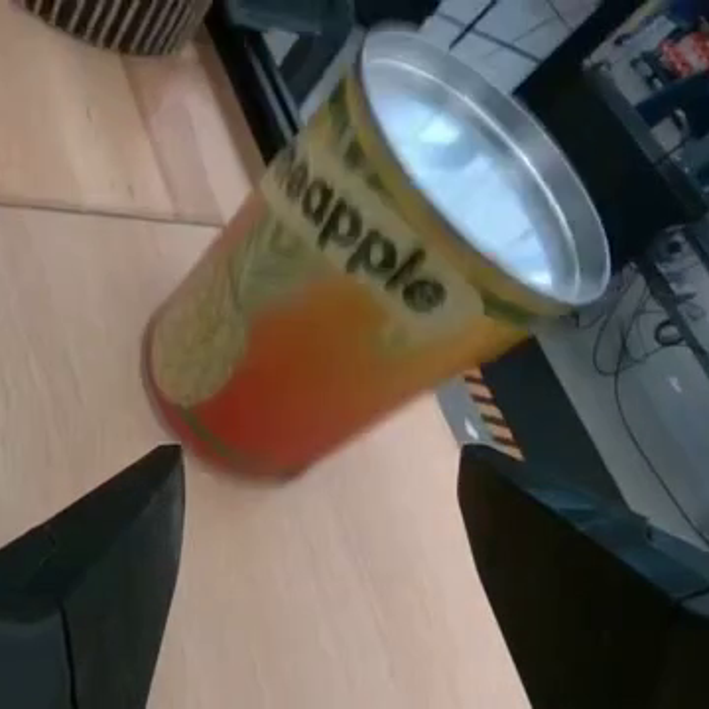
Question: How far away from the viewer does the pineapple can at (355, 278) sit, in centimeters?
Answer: 12.2 centimeters

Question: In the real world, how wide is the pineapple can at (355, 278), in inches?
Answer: 2.4 inches

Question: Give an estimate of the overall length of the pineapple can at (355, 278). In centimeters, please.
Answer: 11.4 centimeters

